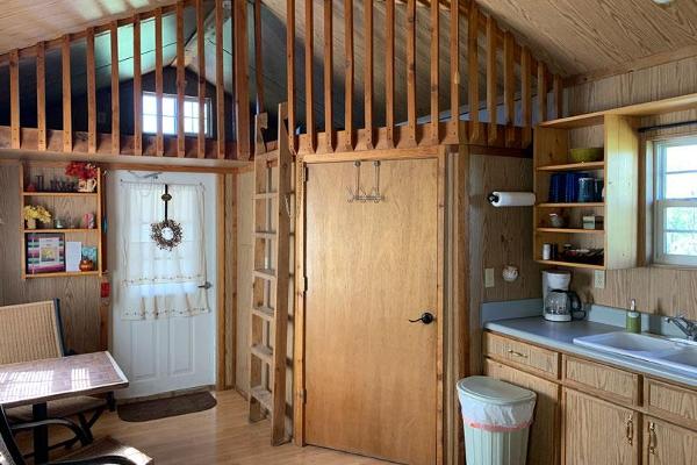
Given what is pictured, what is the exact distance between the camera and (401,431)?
3303mm

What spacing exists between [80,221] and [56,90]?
4.47 feet

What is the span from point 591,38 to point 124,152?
10.2 ft

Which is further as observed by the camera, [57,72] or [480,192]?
[57,72]

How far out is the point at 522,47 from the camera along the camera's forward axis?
3.32m

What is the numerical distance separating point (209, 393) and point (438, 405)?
92.9 inches

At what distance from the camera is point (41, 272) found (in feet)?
13.1

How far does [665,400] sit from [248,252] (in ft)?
10.5

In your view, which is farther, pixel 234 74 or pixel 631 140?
pixel 234 74

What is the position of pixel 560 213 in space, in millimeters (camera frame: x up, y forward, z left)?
(122, 3311, -1350)

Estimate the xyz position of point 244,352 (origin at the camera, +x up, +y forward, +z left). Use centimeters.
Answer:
(-106, 457, 91)

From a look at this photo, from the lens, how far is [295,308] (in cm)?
364

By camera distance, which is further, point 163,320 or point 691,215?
point 163,320

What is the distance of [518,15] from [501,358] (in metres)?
2.02

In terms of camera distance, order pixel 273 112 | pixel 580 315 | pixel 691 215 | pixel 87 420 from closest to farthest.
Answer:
1. pixel 691 215
2. pixel 580 315
3. pixel 87 420
4. pixel 273 112

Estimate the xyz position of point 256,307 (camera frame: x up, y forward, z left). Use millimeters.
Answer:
(-574, 3986, 708)

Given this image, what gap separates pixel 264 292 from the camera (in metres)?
4.05

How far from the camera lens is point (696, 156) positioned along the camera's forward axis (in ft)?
9.04

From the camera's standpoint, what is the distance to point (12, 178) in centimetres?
393

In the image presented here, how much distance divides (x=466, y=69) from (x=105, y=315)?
3452 mm

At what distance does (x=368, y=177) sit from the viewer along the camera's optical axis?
3.37 m

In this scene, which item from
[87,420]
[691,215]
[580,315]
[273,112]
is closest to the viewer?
[691,215]

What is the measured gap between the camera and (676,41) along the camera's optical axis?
8.82 ft
